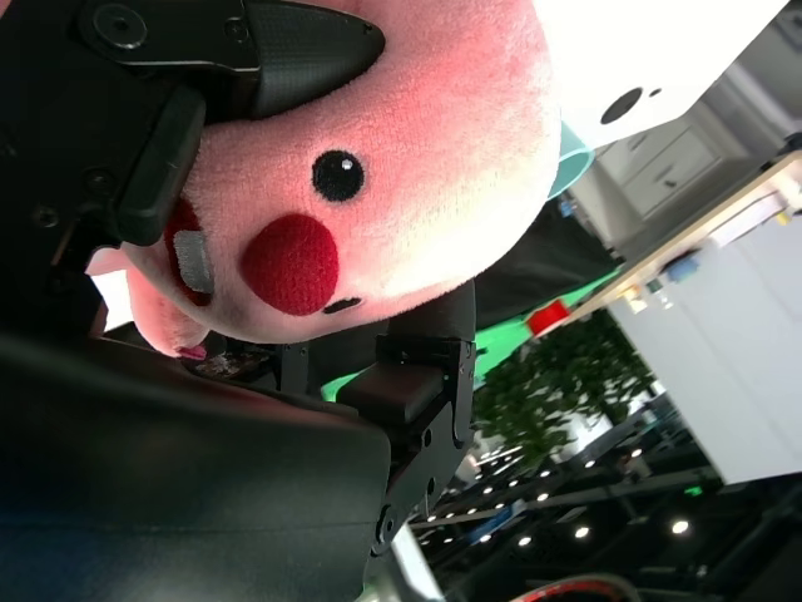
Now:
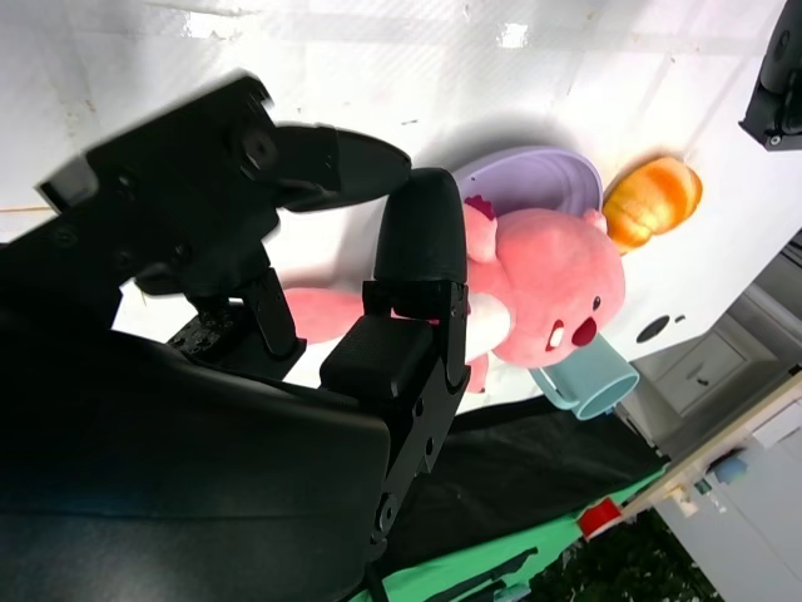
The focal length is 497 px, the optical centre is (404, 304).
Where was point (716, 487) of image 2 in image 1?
[666, 286]
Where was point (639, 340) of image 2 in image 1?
[604, 121]
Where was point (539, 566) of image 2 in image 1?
[492, 362]
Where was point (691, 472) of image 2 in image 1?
[645, 273]
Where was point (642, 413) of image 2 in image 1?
[604, 217]
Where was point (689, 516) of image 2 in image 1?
[638, 312]
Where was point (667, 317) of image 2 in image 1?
[639, 91]
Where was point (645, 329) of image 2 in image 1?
[612, 106]
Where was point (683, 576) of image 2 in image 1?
[625, 361]
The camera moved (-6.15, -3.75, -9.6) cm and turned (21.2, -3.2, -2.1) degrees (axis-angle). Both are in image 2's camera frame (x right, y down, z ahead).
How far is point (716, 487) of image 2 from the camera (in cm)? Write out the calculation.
Match in image 1: (666, 286)
Lens distortion: small
Without the rotation = (666, 286) rotated by (-21.2, 3.2, 2.1) degrees = (718, 491)
Disparity in y = 491 − 487 = 4 px, too small to triangulate
Depth ≈ 224.8 cm
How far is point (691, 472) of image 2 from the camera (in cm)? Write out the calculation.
Match in image 1: (645, 273)
Lens distortion: small
Without the rotation = (645, 273) rotated by (-21.2, 3.2, 2.1) degrees = (692, 474)
Disparity in y = 474 − 472 = 2 px, too small to triangulate
Depth ≈ 214.9 cm
